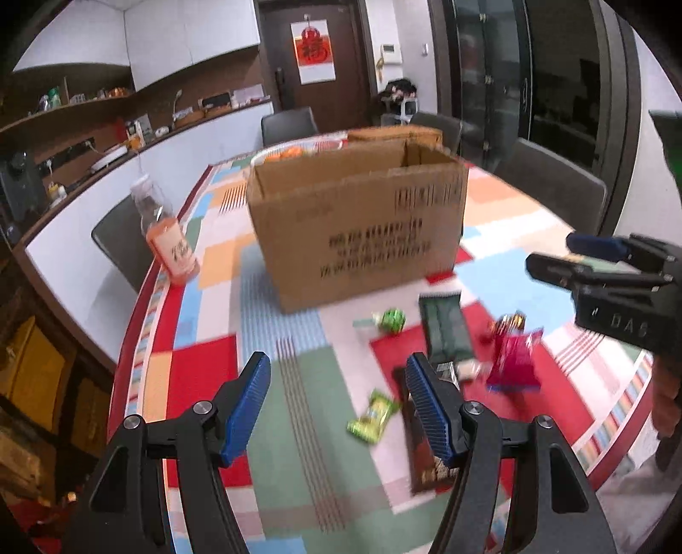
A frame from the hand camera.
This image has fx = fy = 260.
range to the spot at pixel (442, 307): 0.28 m.
the spot at pixel (519, 261) or the spot at pixel (174, 125) farther away: The spot at pixel (174, 125).
depth difference (the spot at pixel (209, 118) farther than the spot at pixel (163, 311)): 1.14 m.
